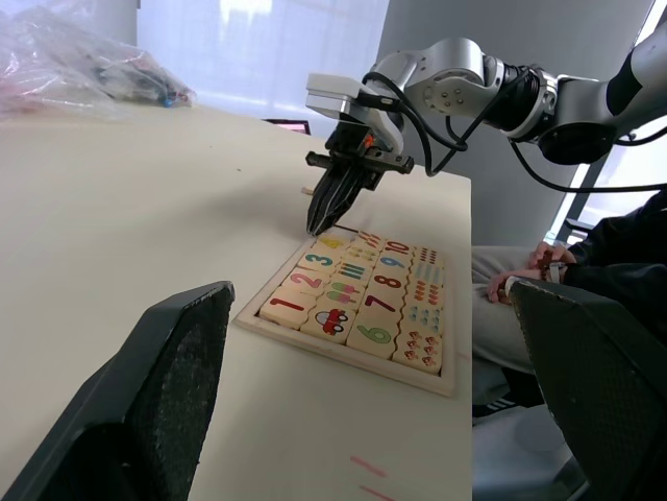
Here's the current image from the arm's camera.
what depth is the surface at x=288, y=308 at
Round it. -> Approximately 26 centimetres.
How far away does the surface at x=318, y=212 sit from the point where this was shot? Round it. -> 37 centimetres.
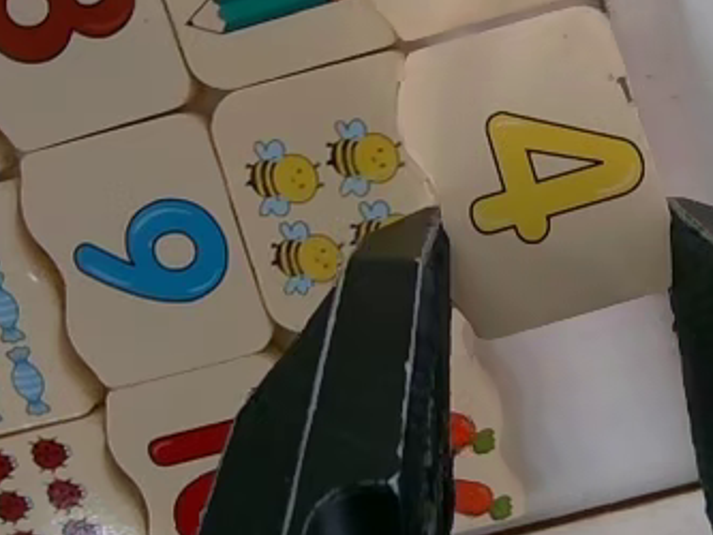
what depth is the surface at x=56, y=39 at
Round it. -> Approximately 11 centimetres.
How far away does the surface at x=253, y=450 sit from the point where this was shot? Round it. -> 7 centimetres.
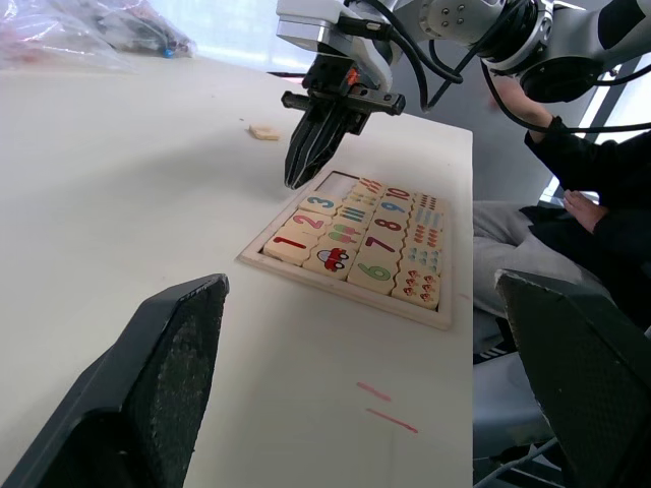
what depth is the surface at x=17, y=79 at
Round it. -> Approximately 47 centimetres.
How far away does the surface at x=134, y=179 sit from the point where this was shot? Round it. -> 32 centimetres.
